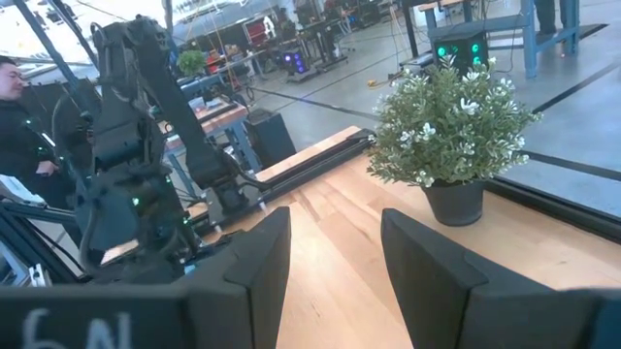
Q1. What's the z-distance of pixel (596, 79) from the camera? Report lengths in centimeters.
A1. 251.0

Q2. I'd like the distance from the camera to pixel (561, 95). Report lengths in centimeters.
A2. 246.0

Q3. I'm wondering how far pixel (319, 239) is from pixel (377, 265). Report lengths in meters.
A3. 0.126

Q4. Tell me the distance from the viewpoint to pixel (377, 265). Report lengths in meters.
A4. 0.433

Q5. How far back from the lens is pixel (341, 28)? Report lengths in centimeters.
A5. 448.9

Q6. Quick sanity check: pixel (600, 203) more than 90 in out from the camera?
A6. No

